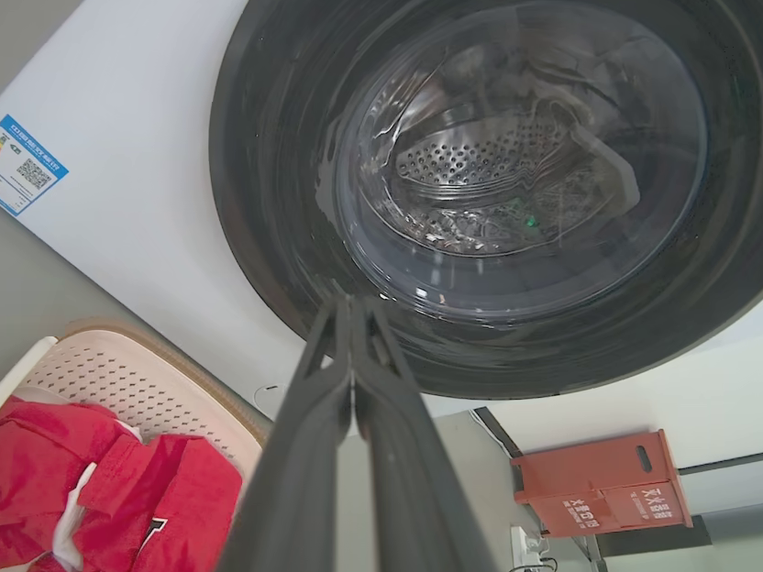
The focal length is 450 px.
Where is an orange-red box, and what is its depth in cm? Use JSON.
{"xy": [596, 481], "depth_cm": 133.2}
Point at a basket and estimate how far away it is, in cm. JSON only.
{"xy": [93, 376], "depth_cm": 41.4}
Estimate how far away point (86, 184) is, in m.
0.423
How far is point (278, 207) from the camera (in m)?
0.386
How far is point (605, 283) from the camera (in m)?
0.428
